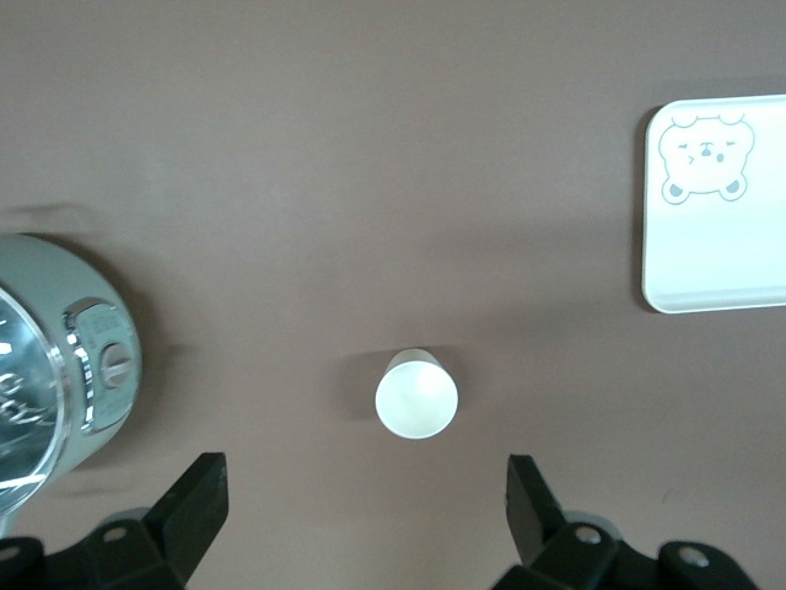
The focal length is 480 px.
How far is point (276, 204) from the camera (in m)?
0.493
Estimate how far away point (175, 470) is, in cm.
53.8
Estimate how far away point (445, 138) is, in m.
0.488
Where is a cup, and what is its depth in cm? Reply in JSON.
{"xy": [415, 400], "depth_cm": 44.7}
